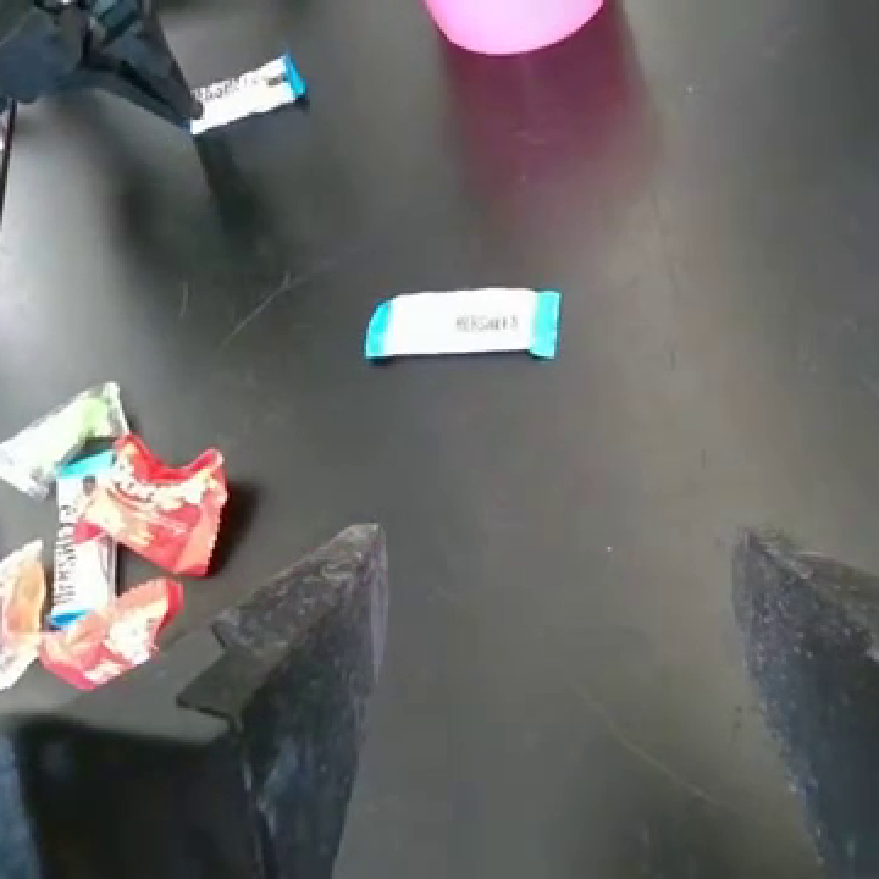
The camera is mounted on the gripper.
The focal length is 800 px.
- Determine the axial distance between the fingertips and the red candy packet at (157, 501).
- 23.4 centimetres
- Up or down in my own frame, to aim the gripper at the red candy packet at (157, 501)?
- down
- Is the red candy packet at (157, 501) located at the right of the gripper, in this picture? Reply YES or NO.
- NO
